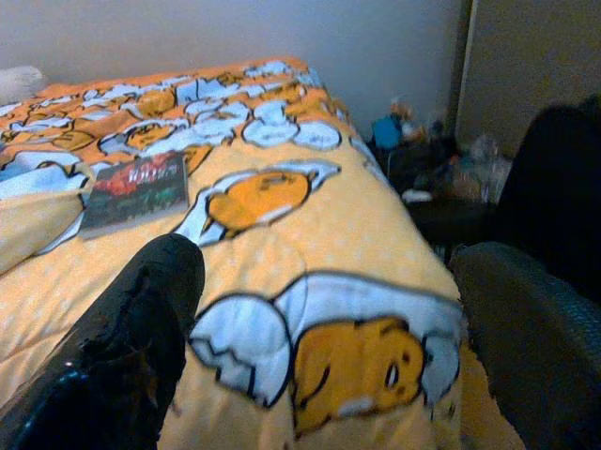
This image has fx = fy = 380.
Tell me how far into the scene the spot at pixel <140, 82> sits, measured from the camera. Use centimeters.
approx. 129.4 cm

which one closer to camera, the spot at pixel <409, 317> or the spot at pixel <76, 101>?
the spot at pixel <409, 317>

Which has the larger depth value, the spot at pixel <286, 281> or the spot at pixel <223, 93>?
the spot at pixel <223, 93>

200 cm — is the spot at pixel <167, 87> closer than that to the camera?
yes

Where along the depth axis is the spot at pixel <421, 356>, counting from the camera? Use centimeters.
approx. 38.5 cm

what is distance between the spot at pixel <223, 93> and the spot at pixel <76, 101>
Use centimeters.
approx. 49.2 cm

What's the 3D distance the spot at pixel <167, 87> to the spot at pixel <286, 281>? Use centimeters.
approx. 101.5 cm

